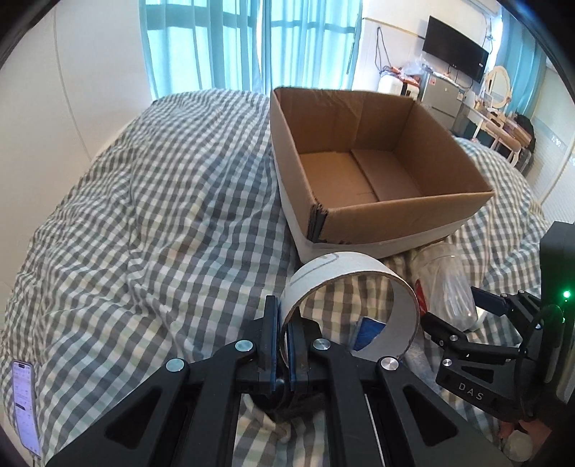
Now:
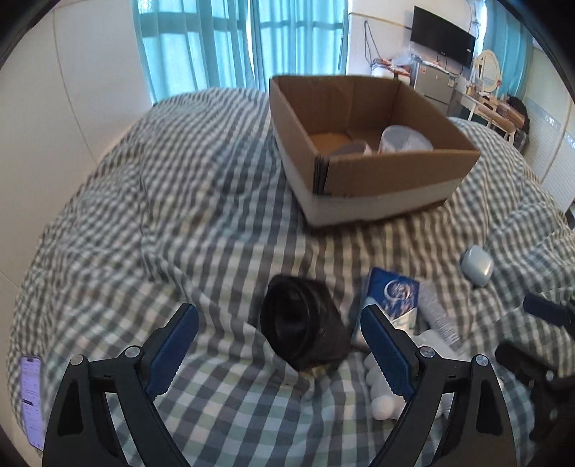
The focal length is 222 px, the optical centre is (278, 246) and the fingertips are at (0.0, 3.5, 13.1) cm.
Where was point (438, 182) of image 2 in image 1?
[443, 224]
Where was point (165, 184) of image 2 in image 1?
[155, 201]
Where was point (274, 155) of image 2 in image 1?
[271, 176]
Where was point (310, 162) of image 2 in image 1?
[306, 208]
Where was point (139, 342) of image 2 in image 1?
[129, 375]
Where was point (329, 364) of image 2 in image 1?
[306, 414]
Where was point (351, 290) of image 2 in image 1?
[338, 338]
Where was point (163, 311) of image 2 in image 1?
[150, 348]
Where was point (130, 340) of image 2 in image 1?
[119, 373]
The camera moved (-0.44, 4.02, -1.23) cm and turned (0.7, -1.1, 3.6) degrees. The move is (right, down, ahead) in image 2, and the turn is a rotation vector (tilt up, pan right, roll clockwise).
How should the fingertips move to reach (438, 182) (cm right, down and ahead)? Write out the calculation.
Match in image 1: (443, 224)
Lens distortion: too large to triangulate
Depth by eye ≈ 18.7 cm
Right of the camera ≈ 17.3 cm
Down from the camera ≈ -7.0 cm
Offset = (right, down, depth) - fingertips = (17.3, -7.0, 18.7) - (0.0, 3.5, 13.1) = (17.3, -10.5, 5.6) cm
Between the fingers? no
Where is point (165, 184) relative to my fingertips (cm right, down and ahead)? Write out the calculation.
Match in image 1: (155, 201)
Lens distortion: too large to triangulate
Depth by eye ≈ 27.1 cm
Right of the camera ≈ -15.7 cm
Down from the camera ≈ -8.6 cm
Offset = (right, down, depth) - fingertips = (-15.7, -8.6, 27.1) - (0.0, 3.5, 13.1) = (-15.7, -12.1, 14.0) cm
Between the fingers? no
